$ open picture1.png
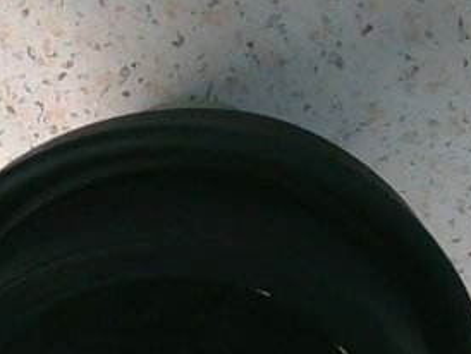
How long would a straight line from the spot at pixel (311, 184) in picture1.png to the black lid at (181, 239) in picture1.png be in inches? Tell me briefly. roughly 0.9 inches
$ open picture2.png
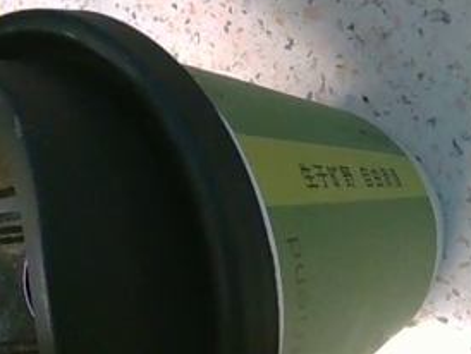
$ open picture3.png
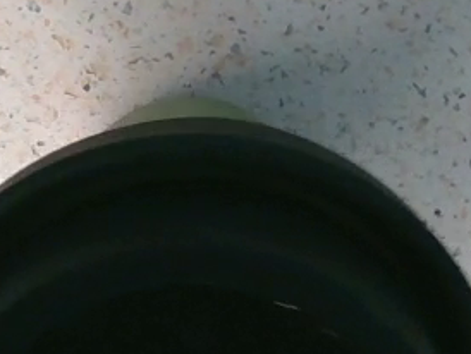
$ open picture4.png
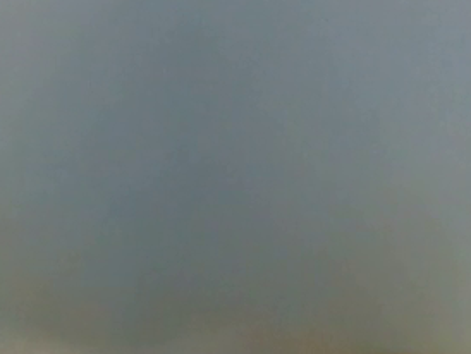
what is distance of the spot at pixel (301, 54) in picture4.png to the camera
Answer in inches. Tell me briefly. 3.3 inches or so.
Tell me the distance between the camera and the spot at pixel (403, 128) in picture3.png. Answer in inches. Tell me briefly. Roughly 8.0 inches from the viewpoint.
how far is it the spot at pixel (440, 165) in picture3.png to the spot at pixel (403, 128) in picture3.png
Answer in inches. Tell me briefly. About 0.7 inches, straight-line.
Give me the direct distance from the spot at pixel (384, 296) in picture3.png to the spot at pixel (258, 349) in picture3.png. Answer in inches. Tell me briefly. Estimated: 0.7 inches.
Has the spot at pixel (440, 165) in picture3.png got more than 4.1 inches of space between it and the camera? Yes
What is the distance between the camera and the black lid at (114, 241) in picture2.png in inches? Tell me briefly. Around 3.1 inches.
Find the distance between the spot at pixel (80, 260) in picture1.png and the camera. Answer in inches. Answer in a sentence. I'd estimate 2.9 inches.
